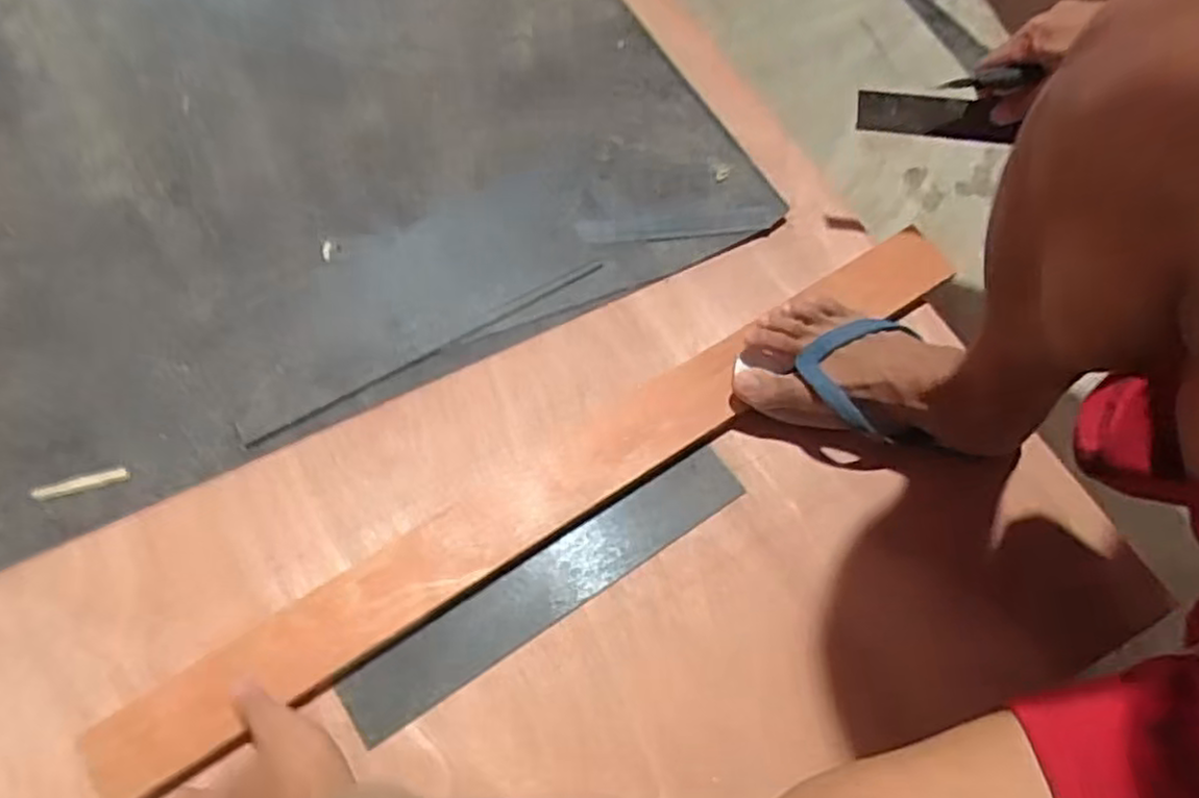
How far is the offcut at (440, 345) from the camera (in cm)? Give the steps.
Edge pixels: (239, 437), (600, 268)
Physical size ~ 35.3 cm
Apparent size = sqrt((600 - 239)**2 + (437 - 268)**2) = 399 px
Focal length ~ 740 px
Depth = focal length * physical size / apparent size = 740 * 35.3 / 399 = 65.5 cm
